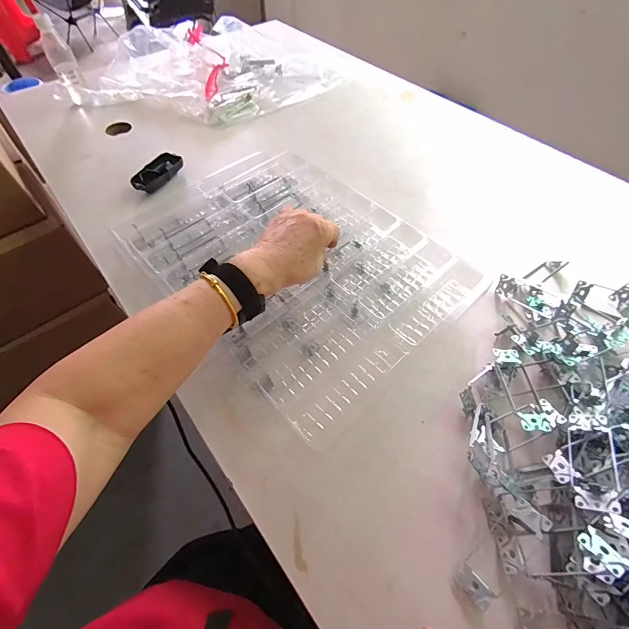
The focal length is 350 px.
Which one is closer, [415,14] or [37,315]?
[37,315]

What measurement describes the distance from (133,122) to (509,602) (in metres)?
1.070

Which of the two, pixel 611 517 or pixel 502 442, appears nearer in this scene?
pixel 611 517

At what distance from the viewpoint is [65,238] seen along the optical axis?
30.20 inches

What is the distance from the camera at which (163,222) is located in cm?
58.7

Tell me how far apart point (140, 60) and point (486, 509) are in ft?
4.096

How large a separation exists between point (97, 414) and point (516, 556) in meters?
0.410

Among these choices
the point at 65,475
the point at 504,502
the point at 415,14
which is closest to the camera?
the point at 65,475

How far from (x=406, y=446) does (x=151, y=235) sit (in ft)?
1.693

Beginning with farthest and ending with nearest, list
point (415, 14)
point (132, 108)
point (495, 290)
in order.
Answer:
point (415, 14) > point (132, 108) > point (495, 290)

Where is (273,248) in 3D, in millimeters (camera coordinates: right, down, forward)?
(-45, -73, 380)

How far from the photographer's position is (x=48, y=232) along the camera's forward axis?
0.739 meters

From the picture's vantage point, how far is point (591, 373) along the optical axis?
1.422 ft

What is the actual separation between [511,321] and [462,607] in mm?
336

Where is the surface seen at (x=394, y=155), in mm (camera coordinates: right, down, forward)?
(170, -336, 731)

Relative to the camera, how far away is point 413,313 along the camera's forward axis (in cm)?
47.1

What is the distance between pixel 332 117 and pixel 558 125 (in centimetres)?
107.3

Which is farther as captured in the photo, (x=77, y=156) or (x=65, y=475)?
(x=77, y=156)

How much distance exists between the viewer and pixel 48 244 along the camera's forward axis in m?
0.762

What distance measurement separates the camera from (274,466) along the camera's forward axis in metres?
0.398

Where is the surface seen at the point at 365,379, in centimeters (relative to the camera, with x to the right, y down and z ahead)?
(6.2, 7.8, 41.8)

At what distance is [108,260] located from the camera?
568 millimetres

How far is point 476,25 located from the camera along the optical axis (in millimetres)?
1327
